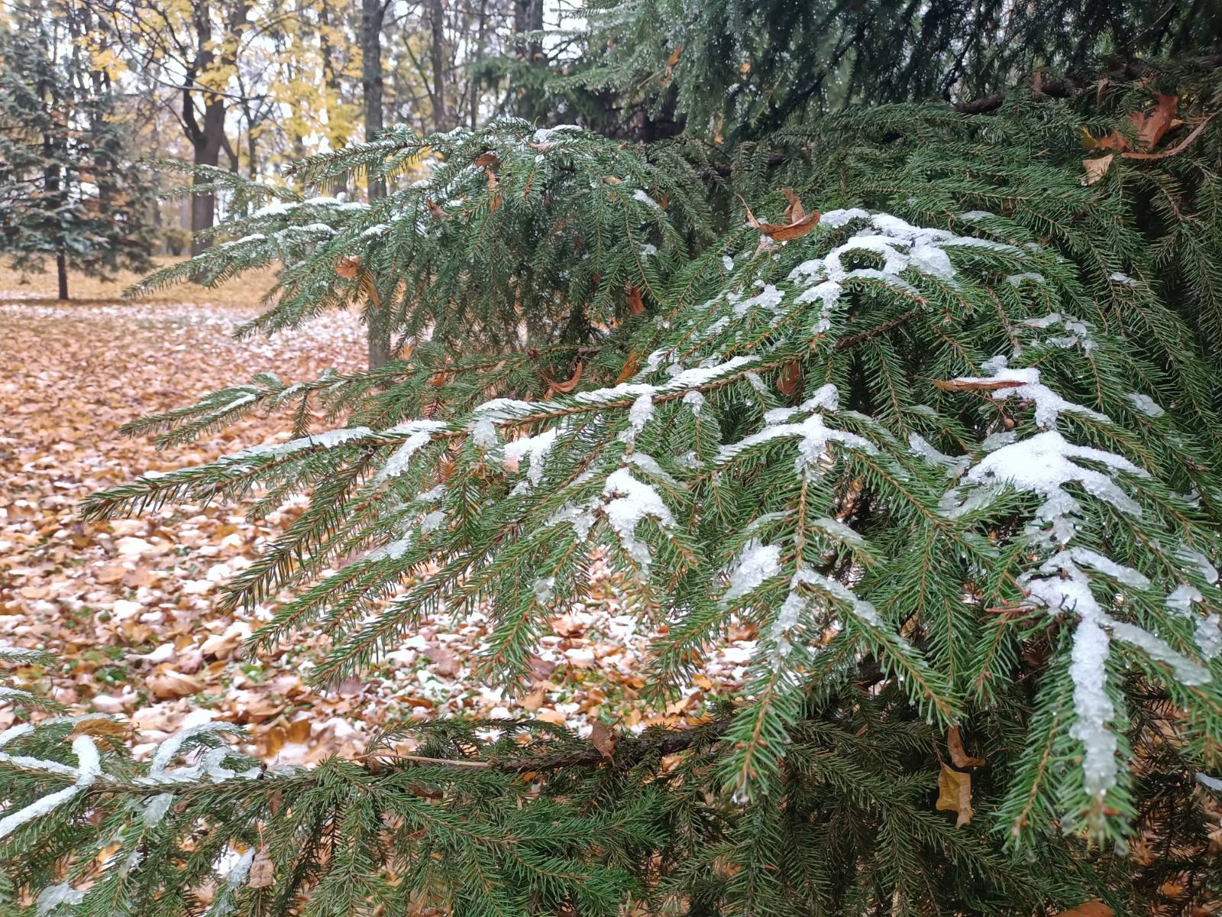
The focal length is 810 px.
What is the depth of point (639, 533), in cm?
55.2
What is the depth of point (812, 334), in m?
0.65
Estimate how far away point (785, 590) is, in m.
0.51
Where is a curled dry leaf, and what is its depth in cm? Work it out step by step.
Location: (786, 229)
Endpoints: (747, 221), (818, 220)
Apparent span = √((818 - 747)² + (221 - 220)²) = 71 px
Actual span ≈ 7.0 cm
Depth = focal length · actual span / apparent span = 810 · 7.0 / 71 = 79.9 cm
